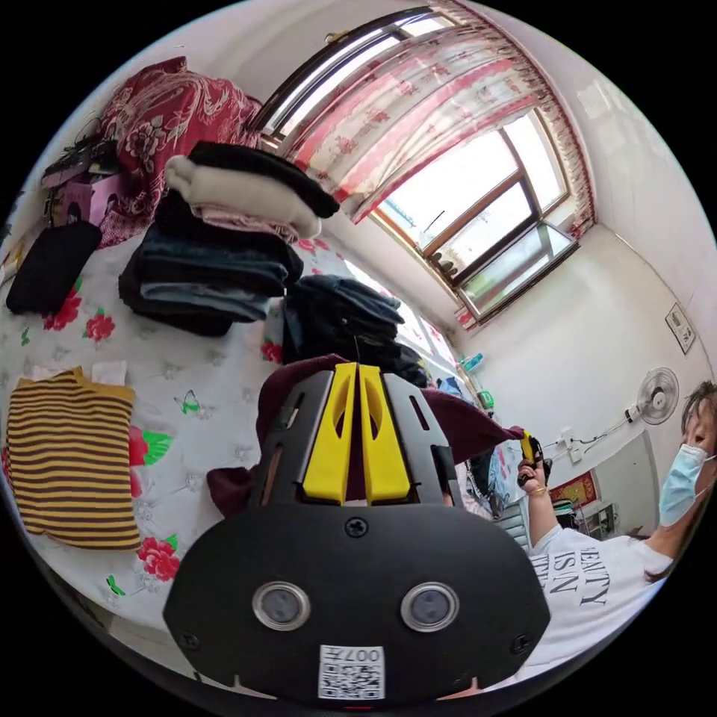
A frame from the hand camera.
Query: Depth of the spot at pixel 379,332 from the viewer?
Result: About 60.8 centimeters
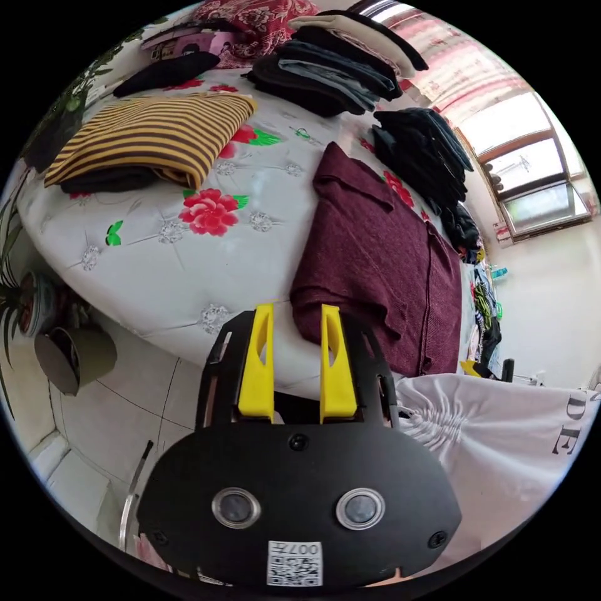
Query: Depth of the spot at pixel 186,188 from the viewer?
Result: About 15.7 centimeters
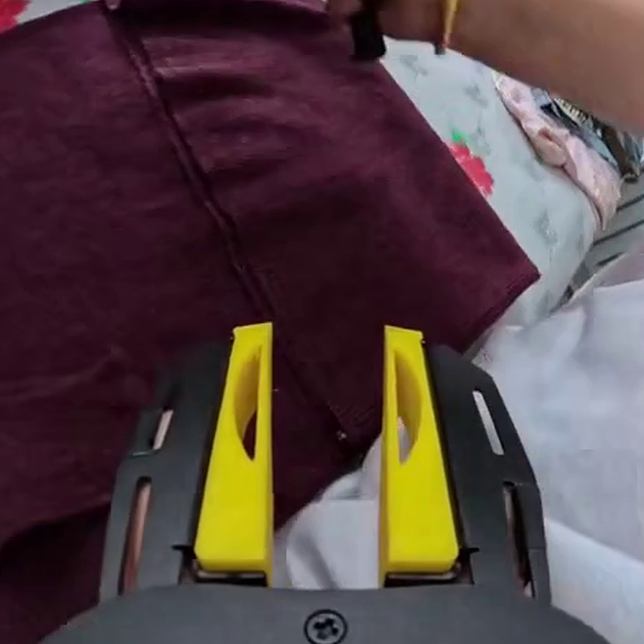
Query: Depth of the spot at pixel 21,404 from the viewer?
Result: About 12.6 centimeters
